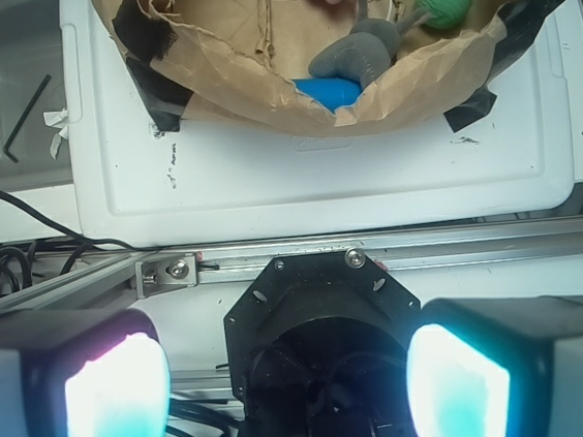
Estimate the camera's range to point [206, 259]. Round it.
11in
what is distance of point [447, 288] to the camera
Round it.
11in
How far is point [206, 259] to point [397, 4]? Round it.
11in
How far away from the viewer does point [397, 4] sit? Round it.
11in
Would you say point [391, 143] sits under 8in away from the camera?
no
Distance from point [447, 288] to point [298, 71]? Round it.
9in
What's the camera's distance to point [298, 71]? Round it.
11in
